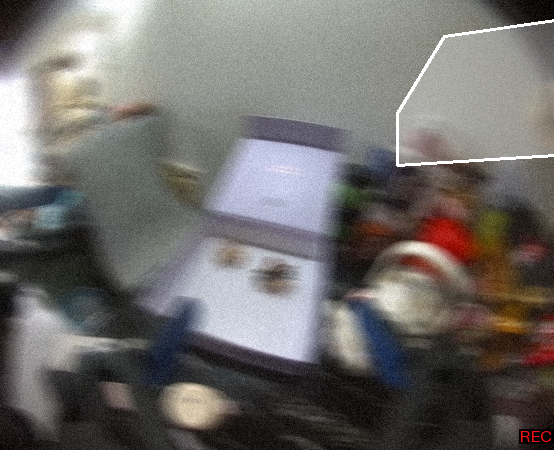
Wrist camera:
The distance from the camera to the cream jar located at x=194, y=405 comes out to 0.149 meters.
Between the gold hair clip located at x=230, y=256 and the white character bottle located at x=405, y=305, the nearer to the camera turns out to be the white character bottle.
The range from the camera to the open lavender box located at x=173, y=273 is 0.301 meters.
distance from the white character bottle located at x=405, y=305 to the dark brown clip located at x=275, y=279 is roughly 0.210 meters
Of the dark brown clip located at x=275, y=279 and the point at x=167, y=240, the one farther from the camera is the point at x=167, y=240.
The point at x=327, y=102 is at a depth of 0.431 meters.
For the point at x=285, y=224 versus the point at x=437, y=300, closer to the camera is the point at x=437, y=300.
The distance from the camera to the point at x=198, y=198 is 0.950 meters.
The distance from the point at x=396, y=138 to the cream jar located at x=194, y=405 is 0.563 meters.
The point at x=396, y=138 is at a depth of 0.373 meters.
